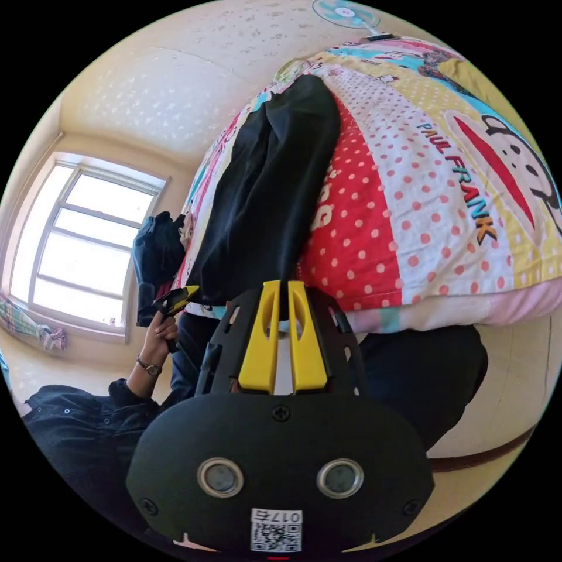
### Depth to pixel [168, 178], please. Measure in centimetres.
Looks like 144.4 cm.

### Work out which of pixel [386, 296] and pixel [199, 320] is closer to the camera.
That's pixel [386, 296].

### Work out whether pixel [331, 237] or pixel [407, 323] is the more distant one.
The more distant is pixel [331, 237].

